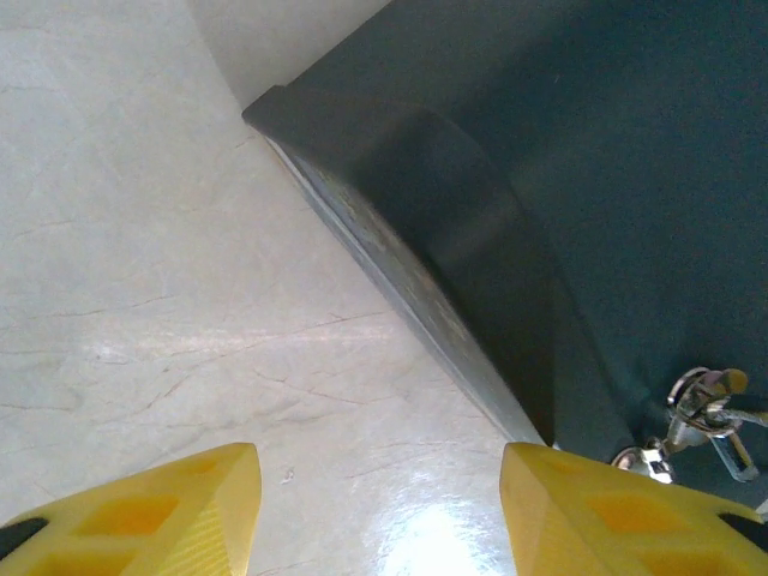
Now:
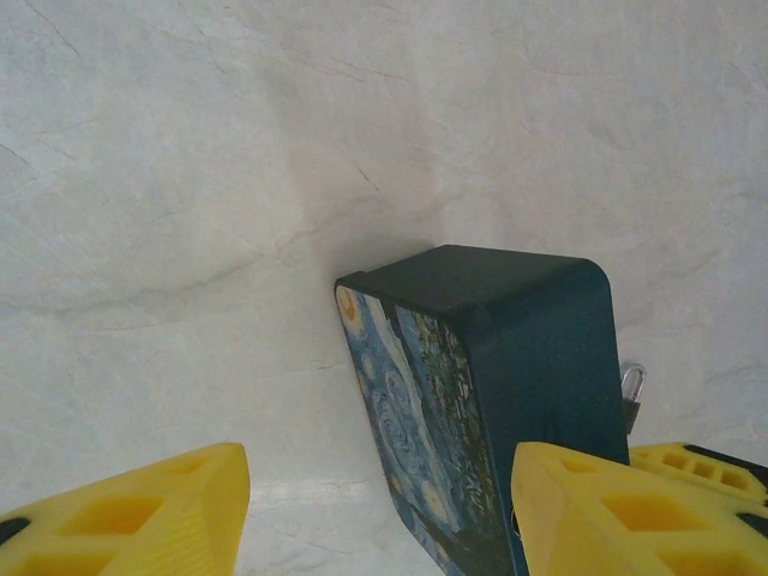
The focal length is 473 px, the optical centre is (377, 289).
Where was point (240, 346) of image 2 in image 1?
[159, 90]
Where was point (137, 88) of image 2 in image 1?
out of view
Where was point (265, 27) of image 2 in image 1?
out of view
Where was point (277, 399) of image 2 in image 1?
[236, 185]
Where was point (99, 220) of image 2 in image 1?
out of view
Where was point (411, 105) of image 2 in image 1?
out of view
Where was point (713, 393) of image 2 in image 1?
out of view
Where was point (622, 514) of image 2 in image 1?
on the gripper
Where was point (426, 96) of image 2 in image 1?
out of view
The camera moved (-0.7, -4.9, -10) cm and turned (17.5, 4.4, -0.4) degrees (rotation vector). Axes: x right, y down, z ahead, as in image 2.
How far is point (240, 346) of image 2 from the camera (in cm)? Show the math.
Match in image 1: (159, 90)
Lens distortion: small
Corrected for the turn = (159, 90) rotated by (-17.5, -4.4, 0.4) degrees = (133, 239)
Parallax in x = 133 − 240 = -107 px
Pixels from centre = 133 − 377 = -244 px
Depth = (focal length × move right − pixels from centre × move ahead) ÷ parallax = (473 × (-0.7) − (-244) × (-10)) ÷ (-107) = (-331.1 − 2440) ÷ (-107) = -2771.1 ÷ (-107) = 25.9 cm
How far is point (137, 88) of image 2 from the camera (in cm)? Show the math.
Match in image 1: out of view, so can't triangulate
Depth ≈ 22.0 cm
